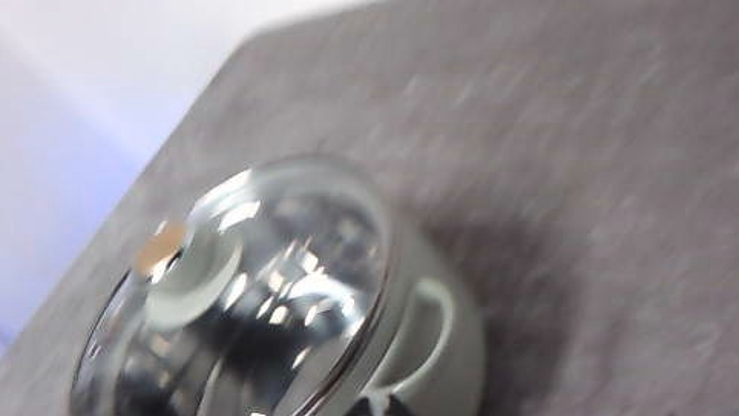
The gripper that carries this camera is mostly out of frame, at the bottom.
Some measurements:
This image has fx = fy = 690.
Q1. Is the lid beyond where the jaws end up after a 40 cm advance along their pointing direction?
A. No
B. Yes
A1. A

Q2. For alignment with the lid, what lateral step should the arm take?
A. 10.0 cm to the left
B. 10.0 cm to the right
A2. A

